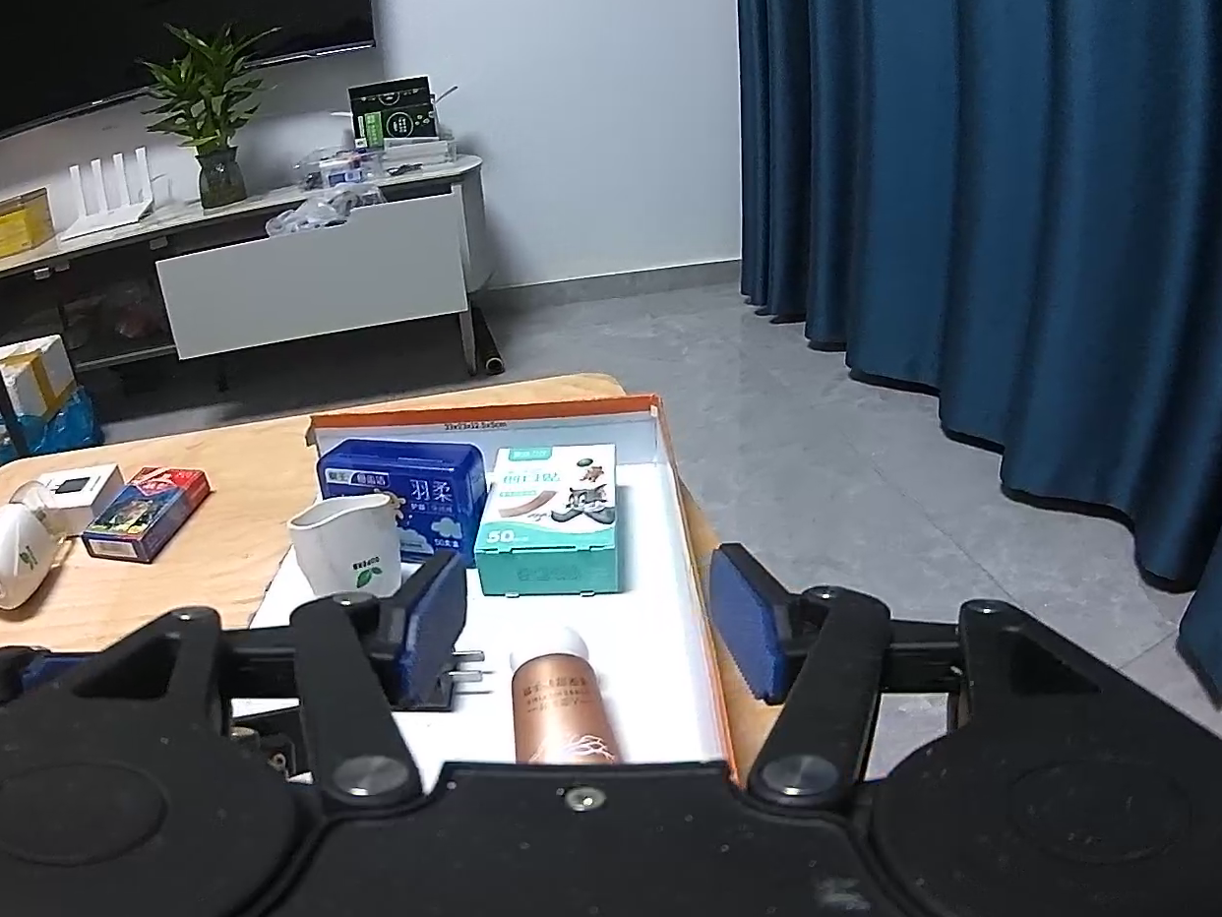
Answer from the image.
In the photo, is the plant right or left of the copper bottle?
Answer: Left.
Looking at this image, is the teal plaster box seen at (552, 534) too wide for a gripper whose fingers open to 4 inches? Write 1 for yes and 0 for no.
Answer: 0
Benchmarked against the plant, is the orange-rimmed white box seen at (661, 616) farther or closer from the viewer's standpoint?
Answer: Closer.
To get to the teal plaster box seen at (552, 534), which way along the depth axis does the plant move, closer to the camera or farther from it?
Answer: Closer.
